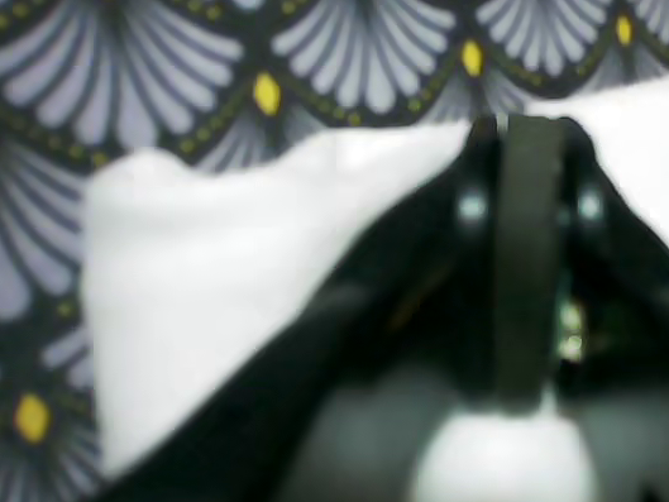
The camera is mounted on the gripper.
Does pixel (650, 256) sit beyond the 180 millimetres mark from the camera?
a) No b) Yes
a
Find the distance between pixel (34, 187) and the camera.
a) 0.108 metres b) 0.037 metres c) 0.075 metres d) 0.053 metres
a
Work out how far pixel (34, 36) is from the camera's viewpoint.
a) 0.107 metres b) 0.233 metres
a
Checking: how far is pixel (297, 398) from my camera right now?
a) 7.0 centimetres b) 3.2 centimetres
a
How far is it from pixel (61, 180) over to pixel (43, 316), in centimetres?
1.9 centimetres
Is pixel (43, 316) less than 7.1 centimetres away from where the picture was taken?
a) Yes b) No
b
